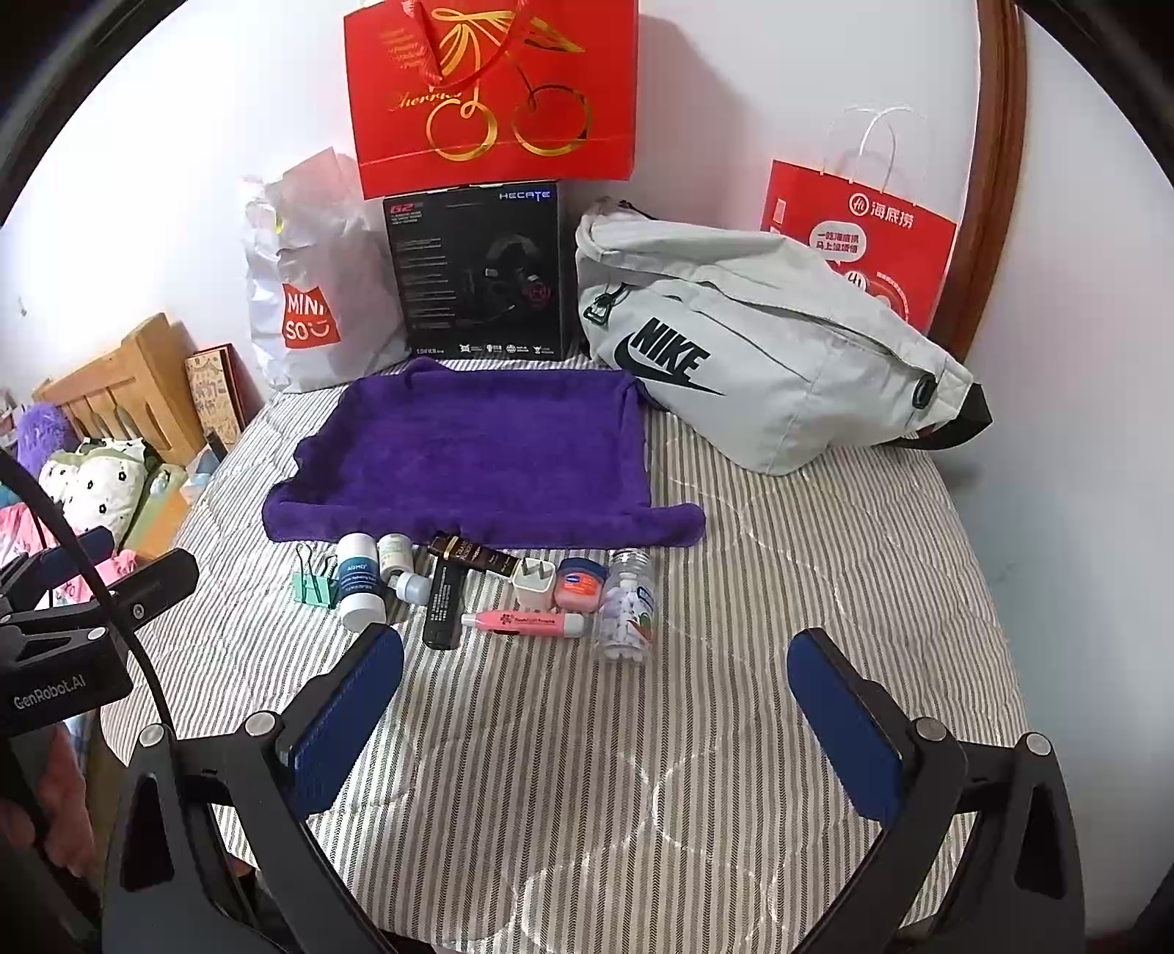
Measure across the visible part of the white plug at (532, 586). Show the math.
Physical size ≈ 4.0 cm
Edge pixels: (530, 611), (536, 558)
Size in the image = √((536 - 530)² + (611 - 558)²) = 53 px
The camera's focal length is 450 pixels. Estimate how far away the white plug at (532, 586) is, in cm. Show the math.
Depth = focal length · physical size / size in the image = 450 · 4.0 / 53 = 34.0 cm
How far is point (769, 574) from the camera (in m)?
0.347
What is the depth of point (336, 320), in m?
0.440
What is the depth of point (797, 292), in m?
0.329
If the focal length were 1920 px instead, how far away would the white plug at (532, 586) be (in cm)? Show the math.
Depth = focal length · physical size / size in the image = 1920 · 4.0 / 53 = 144.9 cm
